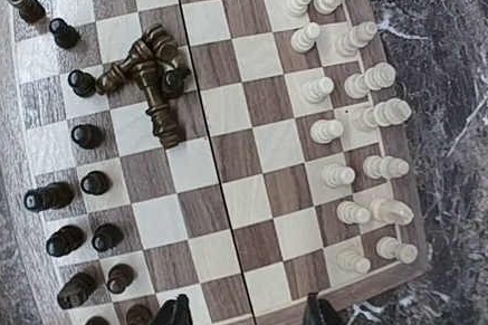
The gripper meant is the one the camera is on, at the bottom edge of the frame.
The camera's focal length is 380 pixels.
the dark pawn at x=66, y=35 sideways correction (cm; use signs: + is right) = -11.3
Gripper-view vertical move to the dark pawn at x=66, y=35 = up
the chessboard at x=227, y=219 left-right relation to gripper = left
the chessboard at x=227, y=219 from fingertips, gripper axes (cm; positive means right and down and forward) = -1.3, 7.2, 12.8
